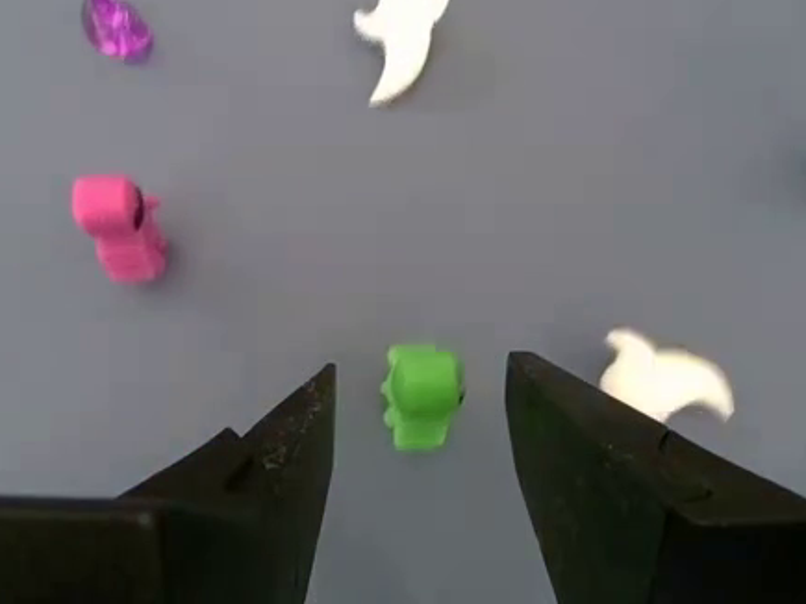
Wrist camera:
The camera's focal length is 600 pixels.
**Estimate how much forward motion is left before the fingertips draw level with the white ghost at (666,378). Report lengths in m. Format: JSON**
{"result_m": 0.017}

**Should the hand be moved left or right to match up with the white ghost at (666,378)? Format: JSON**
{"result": "right"}

